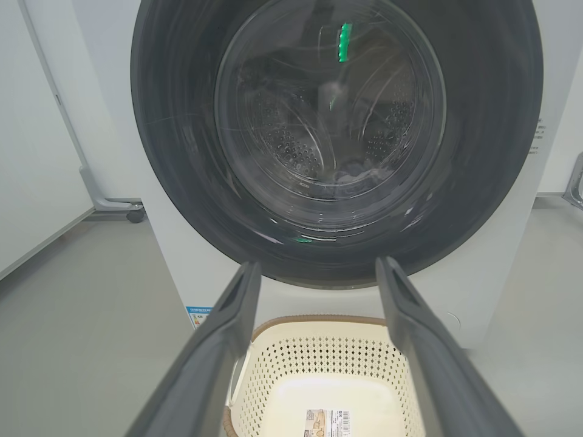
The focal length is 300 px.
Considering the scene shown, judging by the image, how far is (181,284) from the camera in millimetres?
563

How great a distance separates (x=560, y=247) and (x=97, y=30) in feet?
4.03

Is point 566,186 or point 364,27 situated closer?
point 364,27

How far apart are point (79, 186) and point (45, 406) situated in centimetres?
81.0

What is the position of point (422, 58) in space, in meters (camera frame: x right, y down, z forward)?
(0.153, -0.187, 0.344)

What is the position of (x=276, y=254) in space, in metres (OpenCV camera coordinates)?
(-0.022, 0.057, 0.461)

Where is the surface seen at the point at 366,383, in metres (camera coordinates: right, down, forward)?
(0.142, 0.313, 0.536)

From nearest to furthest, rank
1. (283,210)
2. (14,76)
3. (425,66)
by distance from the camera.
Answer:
(425,66), (283,210), (14,76)

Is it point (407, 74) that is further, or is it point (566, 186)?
point (566, 186)

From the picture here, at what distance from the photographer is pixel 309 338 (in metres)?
0.54

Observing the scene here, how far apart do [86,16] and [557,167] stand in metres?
1.33

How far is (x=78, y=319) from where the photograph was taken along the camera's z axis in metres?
0.75

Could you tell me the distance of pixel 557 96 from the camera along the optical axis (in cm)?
33.3

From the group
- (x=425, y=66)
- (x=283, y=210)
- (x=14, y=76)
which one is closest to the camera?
(x=425, y=66)

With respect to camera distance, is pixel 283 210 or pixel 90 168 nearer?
pixel 283 210

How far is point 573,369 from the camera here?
0.52 m

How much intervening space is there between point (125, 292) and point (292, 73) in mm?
731

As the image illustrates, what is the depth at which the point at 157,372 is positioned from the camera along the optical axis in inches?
23.85

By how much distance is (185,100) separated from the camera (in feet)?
1.32

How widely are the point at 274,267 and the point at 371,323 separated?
20.0cm

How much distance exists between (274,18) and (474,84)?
9.67 inches

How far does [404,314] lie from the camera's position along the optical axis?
84mm

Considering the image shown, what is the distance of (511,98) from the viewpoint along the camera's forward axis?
0.32 m
